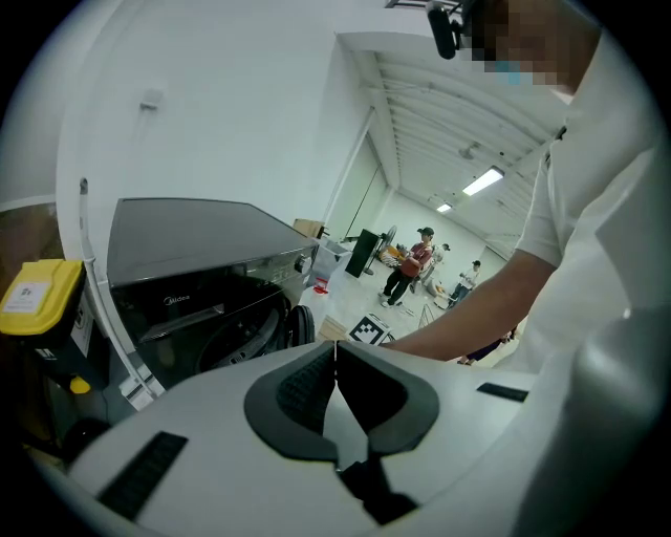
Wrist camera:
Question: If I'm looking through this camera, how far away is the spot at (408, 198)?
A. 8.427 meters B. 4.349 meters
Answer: B.

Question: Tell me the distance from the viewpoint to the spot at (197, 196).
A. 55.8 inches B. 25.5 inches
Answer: B.

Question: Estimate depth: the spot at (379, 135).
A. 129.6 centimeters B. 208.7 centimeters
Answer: B.

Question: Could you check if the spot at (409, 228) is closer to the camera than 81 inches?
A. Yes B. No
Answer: B.

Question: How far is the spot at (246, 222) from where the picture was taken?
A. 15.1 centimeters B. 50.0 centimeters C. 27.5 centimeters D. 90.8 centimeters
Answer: B.

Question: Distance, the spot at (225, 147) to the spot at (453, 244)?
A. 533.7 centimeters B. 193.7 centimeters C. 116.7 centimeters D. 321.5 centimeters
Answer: A.

